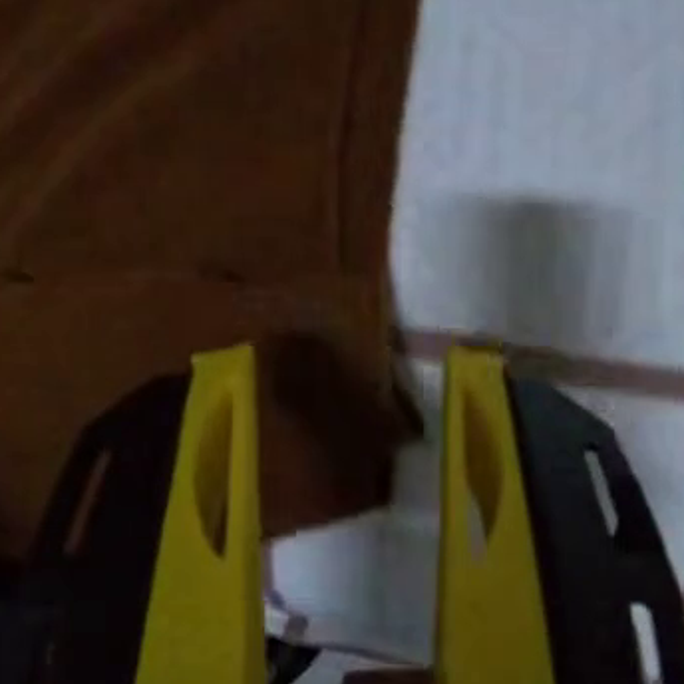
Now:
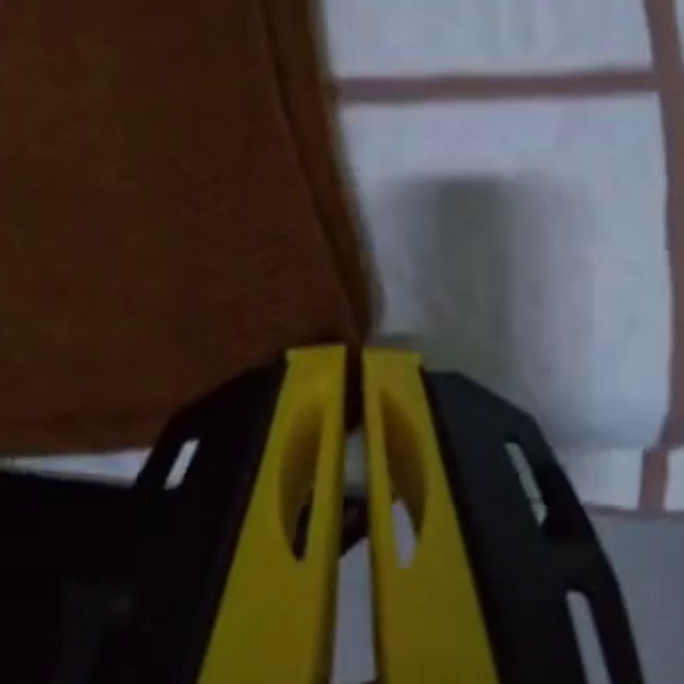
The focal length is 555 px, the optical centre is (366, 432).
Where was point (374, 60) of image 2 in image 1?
[462, 322]
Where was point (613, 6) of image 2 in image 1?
out of view
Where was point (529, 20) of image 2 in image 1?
[616, 307]
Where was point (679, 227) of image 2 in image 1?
out of view
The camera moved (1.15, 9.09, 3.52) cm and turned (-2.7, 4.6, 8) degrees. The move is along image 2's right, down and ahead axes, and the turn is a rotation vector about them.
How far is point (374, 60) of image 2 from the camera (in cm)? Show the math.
Match in image 1: (462, 322)
Lens distortion: too large to triangulate
Depth by eye ~ 20.1 cm
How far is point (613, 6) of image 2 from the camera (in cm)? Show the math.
Match in image 1: out of view, so can't triangulate
Depth by eye ~ 17.2 cm
